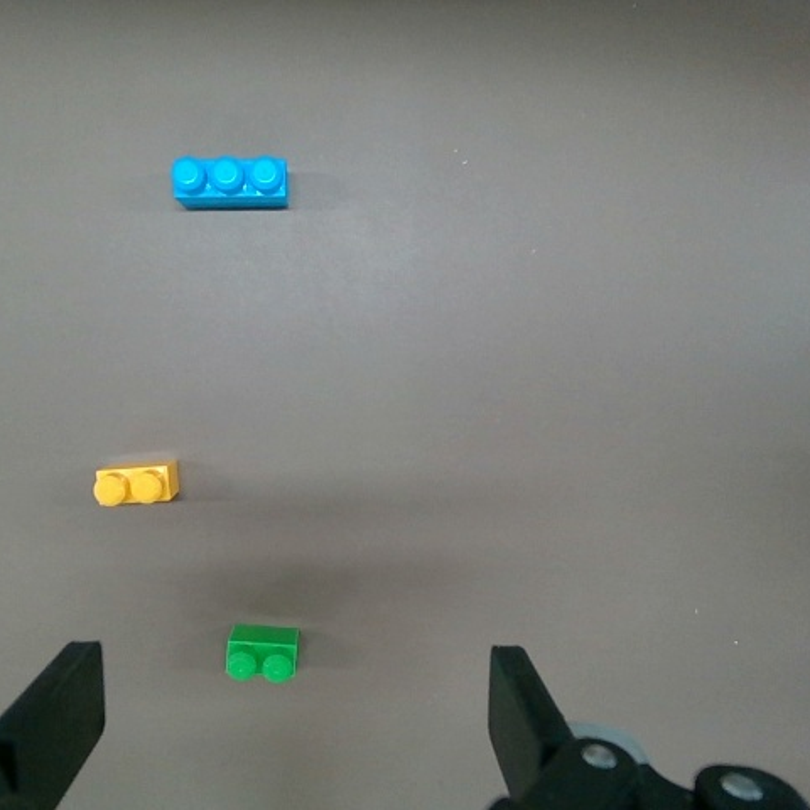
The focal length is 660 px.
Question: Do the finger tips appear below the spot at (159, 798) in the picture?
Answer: No

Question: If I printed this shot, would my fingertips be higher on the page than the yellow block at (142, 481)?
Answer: No

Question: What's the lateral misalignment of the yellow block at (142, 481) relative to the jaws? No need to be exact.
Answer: Left: 16 cm

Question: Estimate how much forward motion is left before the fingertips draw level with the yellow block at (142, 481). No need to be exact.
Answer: Around 39 cm

